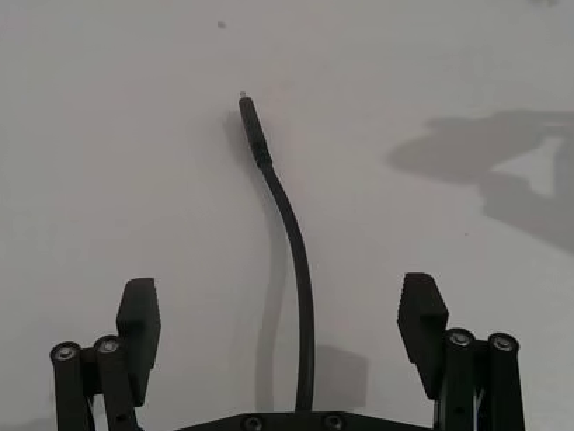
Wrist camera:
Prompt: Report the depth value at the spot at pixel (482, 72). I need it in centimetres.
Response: 38.1

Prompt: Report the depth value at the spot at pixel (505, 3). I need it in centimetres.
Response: 44.3

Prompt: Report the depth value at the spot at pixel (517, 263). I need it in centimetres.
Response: 25.4

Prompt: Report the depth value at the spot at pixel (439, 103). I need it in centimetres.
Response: 34.9

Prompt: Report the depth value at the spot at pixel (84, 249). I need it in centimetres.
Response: 23.9

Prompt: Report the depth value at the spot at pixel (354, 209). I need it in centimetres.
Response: 26.6

